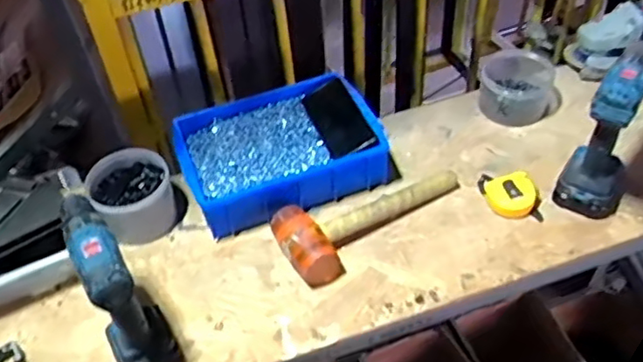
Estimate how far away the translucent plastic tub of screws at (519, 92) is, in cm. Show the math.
Edges: (478, 99), (560, 99)
Actual size ~ 13.7 cm
Size in pixels = 560 - 478 = 82 px
Focal length ~ 620 px
Distance from the camera = focal length * actual size / size in pixels = 620 * 13.7 / 82 = 103.6 cm
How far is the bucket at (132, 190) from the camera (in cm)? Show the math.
Edges: (131, 147), (132, 245)
Actual size ~ 14.4 cm
Size in pixels = sqrt((132 - 131)**2 + (245 - 147)**2) = 98 px
Distance from the camera = focal length * actual size / size in pixels = 620 * 14.4 / 98 = 91.1 cm
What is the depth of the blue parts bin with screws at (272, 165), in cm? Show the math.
Edges: (185, 181), (378, 117)
Actual size ~ 31.5 cm
Size in pixels = sqrt((378 - 185)**2 + (181 - 117)**2) = 203 px
Distance from the camera = focal length * actual size / size in pixels = 620 * 31.5 / 203 = 96.2 cm
